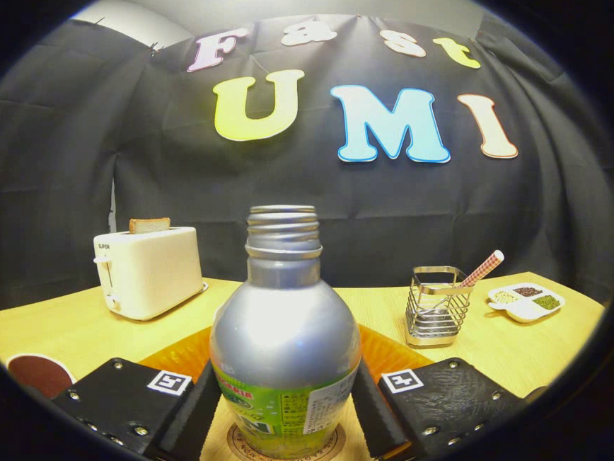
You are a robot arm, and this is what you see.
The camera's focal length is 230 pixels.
The spot at (395, 250) — depth?

575mm

What's the as-the-crow-flies distance from the spot at (281, 134) to the spot at (395, 250)?

473mm

The spot at (311, 90) is how far from the camera?

577mm

Please estimate how far the spot at (431, 241) lies from the spot at (414, 83).

569mm

Camera-to-spot at (477, 194) range?

533mm

